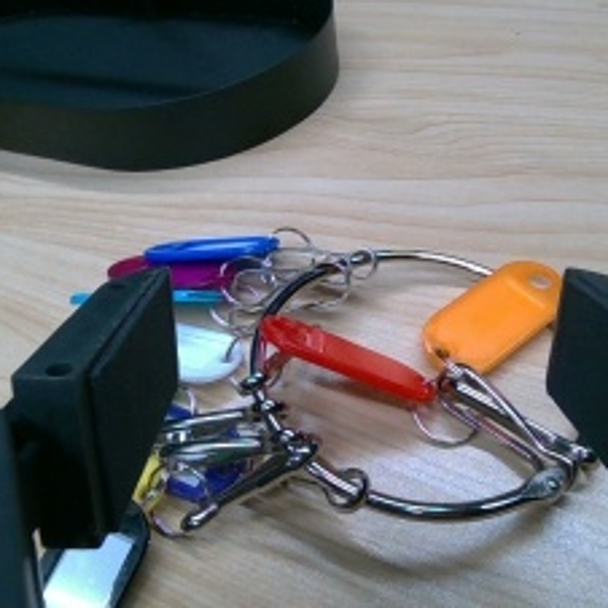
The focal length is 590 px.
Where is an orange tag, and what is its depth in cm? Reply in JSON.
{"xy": [496, 316], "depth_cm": 16.0}
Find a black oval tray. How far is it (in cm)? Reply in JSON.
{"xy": [141, 65], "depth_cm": 32.0}
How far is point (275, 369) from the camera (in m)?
0.147
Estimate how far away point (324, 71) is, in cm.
26.1
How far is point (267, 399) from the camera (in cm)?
13.3
